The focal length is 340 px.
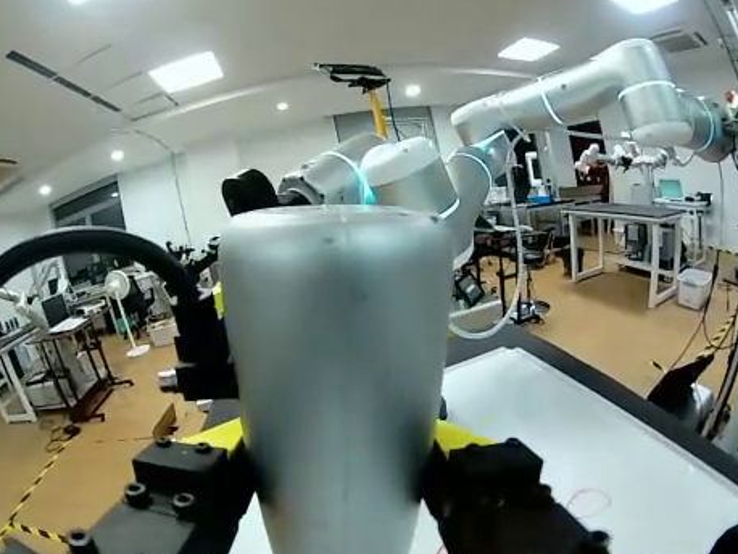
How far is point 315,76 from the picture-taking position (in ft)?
10.928

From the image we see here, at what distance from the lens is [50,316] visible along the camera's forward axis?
169.8 centimetres

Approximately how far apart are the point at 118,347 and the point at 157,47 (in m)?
3.634

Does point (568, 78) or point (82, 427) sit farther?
point (82, 427)

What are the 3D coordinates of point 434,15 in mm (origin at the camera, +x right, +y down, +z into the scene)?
(626, -2325, 2320)

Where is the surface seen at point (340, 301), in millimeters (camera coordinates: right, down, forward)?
(-5, 5, 63)

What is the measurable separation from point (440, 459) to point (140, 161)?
5773mm

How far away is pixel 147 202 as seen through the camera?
443.0cm

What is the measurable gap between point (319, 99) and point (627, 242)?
4.165 metres

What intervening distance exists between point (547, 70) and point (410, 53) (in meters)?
2.269

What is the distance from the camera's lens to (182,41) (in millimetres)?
1843

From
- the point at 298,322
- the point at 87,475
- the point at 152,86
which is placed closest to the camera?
the point at 298,322

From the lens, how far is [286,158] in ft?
15.913

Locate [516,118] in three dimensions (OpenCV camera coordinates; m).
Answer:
(0.302, -0.323, 0.592)

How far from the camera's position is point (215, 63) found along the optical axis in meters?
2.376

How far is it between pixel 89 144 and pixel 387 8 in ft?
11.677

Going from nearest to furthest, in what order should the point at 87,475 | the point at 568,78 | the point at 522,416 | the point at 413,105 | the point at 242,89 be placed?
1. the point at 522,416
2. the point at 568,78
3. the point at 87,475
4. the point at 242,89
5. the point at 413,105

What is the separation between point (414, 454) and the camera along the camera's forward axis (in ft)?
0.256

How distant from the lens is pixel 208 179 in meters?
4.577

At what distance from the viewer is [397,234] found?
0.066 m

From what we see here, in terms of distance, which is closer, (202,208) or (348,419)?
(348,419)

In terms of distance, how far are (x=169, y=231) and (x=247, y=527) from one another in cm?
530.1

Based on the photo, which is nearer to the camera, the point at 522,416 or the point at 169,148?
the point at 522,416
